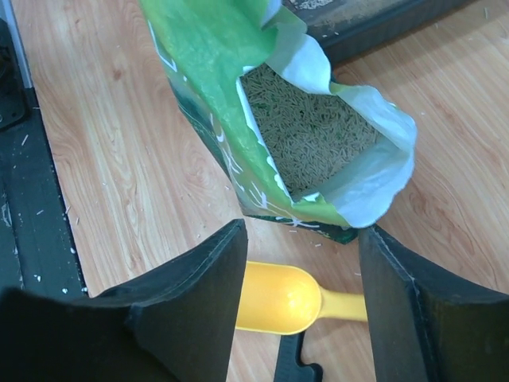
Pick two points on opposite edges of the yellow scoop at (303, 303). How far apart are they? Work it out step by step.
Actual span ~ 5.0 cm
Endpoints: (300, 331), (307, 273)
Span in the image = sqrt((307 - 300)**2 + (331 - 273)**2) = 58 px
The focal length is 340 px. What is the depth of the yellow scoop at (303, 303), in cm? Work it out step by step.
Distance = focal length * actual span / span in the image = 340 * 5.0 / 58 = 29.3 cm
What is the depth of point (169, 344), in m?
0.065
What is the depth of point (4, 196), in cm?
42.0
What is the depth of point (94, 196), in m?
0.408
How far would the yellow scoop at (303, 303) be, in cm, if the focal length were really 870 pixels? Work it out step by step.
Distance = focal length * actual span / span in the image = 870 * 5.0 / 58 = 75.0 cm
